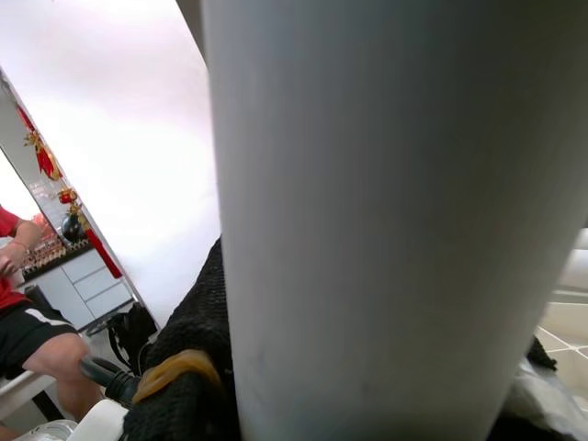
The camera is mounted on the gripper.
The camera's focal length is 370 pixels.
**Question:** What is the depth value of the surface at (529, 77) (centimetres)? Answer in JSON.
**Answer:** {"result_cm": 3.5}

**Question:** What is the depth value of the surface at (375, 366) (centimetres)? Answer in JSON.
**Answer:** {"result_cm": 5.2}

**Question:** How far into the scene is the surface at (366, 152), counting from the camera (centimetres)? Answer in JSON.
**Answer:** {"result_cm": 3.9}

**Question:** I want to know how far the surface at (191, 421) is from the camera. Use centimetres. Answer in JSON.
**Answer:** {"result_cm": 5.8}

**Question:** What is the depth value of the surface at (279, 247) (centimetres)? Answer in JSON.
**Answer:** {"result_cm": 4.8}

